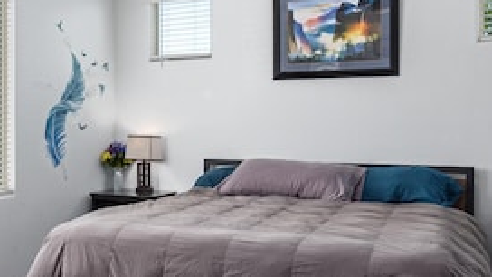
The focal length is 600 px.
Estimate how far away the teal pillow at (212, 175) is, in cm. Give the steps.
Opposite edges: (193, 187), (236, 163)
Physical span ≈ 38.1 cm
Apparent span = sqrt((236 - 193)^2 + (187 - 163)^2) = 49 px
Depth = focal length * physical span / apparent span = 600 * 38.1 / 49 = 466.5 cm
